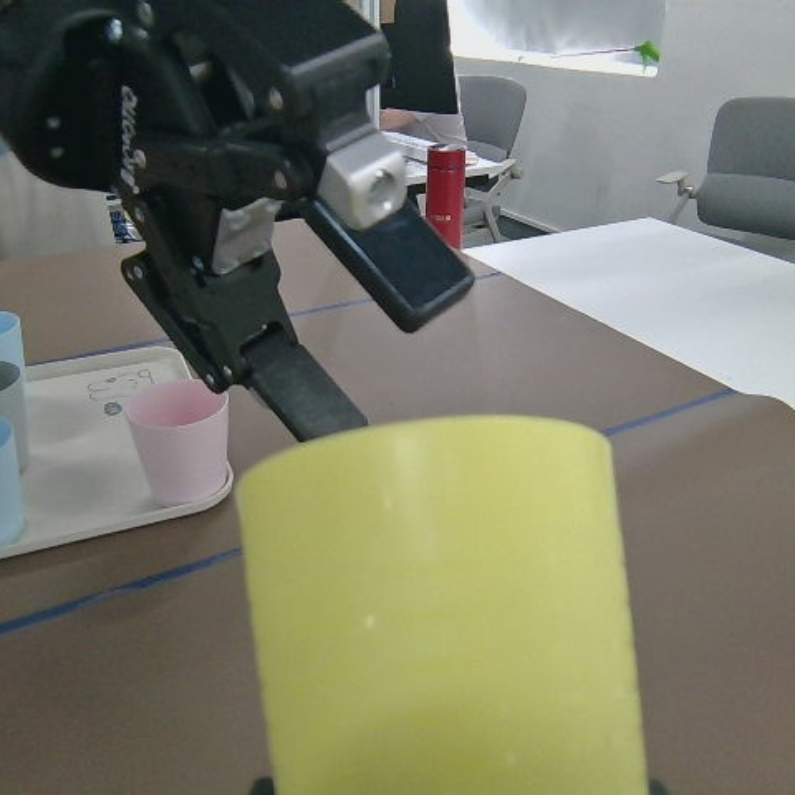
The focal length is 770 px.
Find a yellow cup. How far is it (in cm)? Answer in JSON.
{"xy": [434, 562], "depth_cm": 11.2}
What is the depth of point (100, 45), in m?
0.24
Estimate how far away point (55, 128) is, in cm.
25.5
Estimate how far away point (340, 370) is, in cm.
82.6
